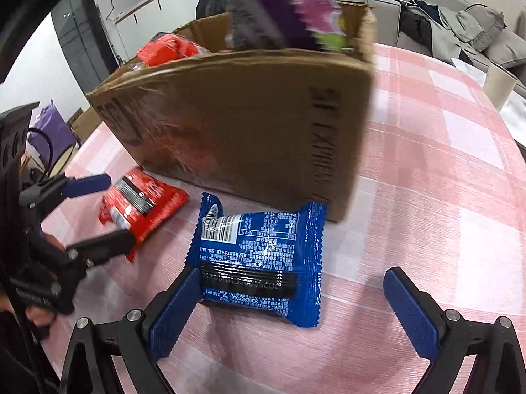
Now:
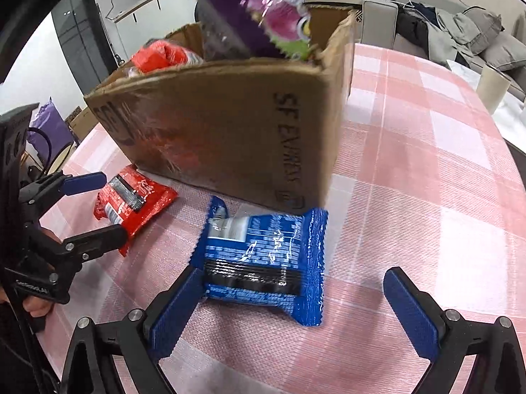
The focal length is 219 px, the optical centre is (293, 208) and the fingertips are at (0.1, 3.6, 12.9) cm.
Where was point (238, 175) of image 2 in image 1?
[260, 176]
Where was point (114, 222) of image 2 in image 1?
[121, 227]
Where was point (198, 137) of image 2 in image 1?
[215, 135]
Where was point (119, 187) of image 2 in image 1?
[125, 190]
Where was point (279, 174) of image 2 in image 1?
[308, 176]
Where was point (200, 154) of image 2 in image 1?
[217, 153]
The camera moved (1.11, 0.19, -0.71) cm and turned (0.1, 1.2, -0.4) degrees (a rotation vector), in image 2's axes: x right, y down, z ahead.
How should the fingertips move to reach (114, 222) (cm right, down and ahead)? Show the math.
In image 1: (121, 227)
Lens distortion: too large to triangulate
Depth by eye: about 14.6 cm
Right of the camera: about -16.0 cm
Down from the camera: about 1.3 cm
From the fingertips = (right, down, depth) - fingertips = (-16.0, 1.3, 14.6) - (0.1, 3.6, 12.9) = (-16.1, -2.3, 1.7) cm
Between the fingers? no
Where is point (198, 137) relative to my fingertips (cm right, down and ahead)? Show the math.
In image 1: (215, 135)
Lens distortion: too large to triangulate
Depth by eye: about 11.7 cm
Right of the camera: about -5.7 cm
Down from the camera: about -4.2 cm
From the fingertips = (right, down, depth) - fingertips = (-5.7, -4.2, 11.7) - (0.1, 3.6, 12.9) = (-5.8, -7.8, -1.2) cm
Between the fingers? no
